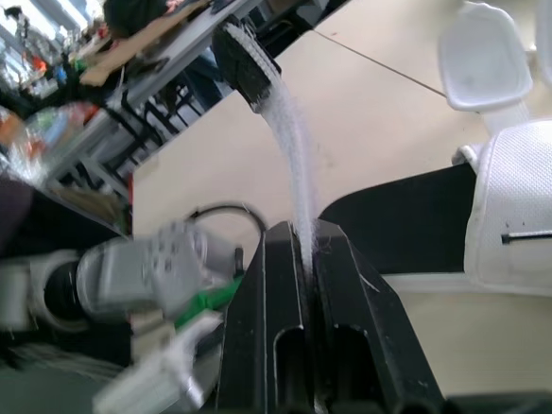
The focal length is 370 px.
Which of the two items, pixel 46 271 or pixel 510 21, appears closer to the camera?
pixel 510 21

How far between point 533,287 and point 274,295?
17.0 cm

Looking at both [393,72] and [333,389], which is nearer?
[333,389]

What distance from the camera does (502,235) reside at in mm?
178

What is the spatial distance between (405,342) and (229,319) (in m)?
0.03

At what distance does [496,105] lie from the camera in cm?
21.9

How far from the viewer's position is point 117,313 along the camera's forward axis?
0.29 metres

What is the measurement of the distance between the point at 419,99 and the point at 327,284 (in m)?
0.33

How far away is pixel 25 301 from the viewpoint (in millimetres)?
322

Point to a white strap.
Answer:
(298, 164)

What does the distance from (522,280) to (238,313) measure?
172mm

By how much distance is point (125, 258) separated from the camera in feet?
0.93

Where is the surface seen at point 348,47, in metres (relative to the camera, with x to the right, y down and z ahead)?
(0.100, -0.218, 0.498)

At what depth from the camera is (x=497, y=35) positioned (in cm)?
21.2

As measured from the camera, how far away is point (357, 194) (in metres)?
0.28

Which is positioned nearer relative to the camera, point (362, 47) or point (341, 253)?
point (341, 253)

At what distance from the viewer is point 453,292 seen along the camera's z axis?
21.3 centimetres

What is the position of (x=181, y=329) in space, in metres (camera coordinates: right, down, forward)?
(-0.059, 0.077, 0.228)
